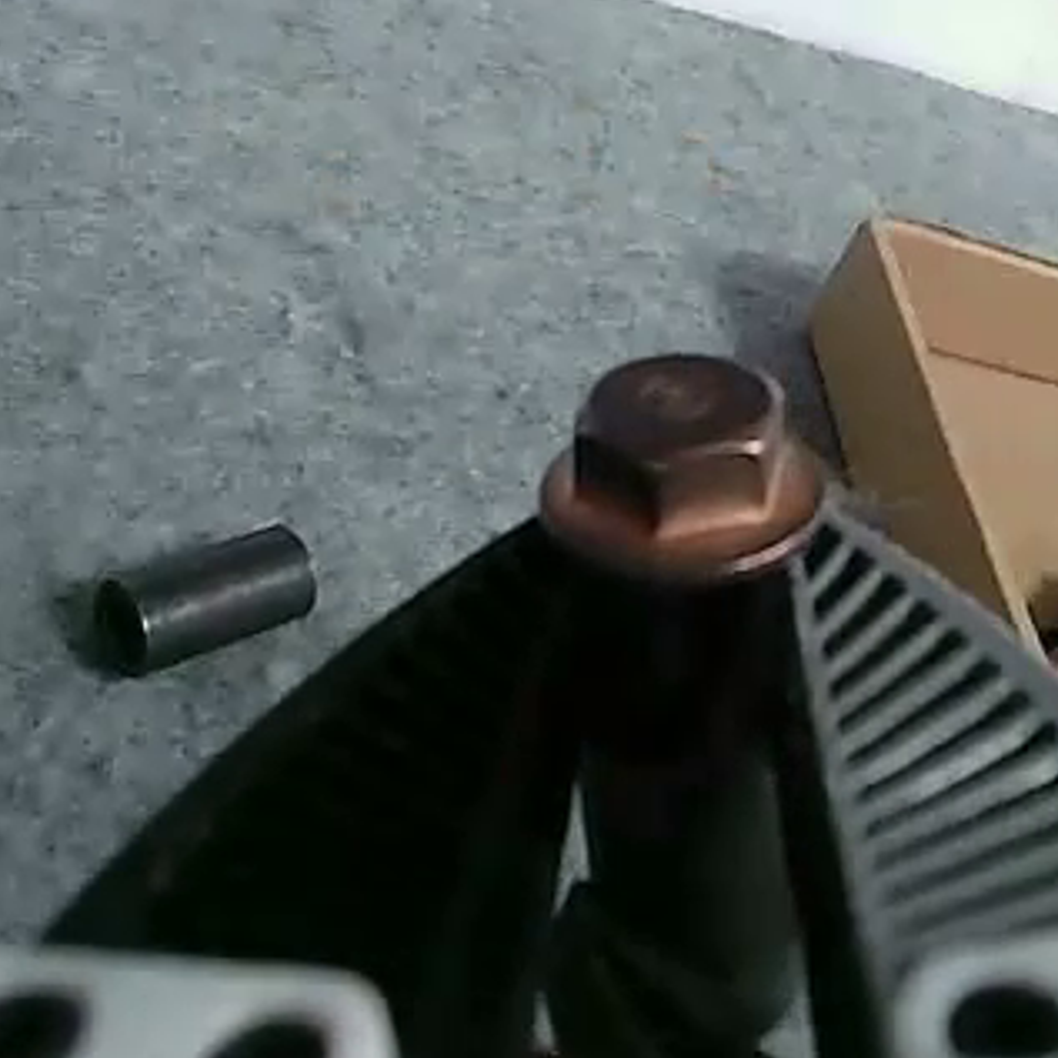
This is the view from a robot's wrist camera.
**i need the depth for the bolt at (679, 455)
In inches, please.**
About 4.2 inches

**To pick up the bolt at (679, 455), how wide is it across? In inches, please.**
About 0.7 inches

